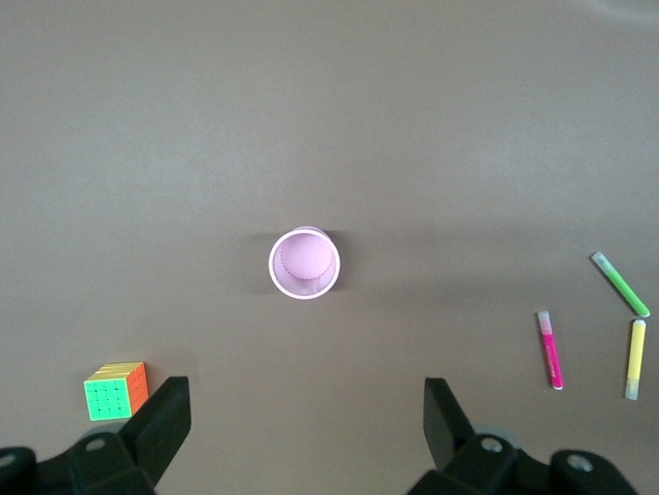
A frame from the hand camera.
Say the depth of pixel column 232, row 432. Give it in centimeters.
63.6 cm

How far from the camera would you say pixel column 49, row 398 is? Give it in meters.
0.620 m

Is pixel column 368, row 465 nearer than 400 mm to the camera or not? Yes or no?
no

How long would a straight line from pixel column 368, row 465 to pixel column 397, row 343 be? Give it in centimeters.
21.2 cm

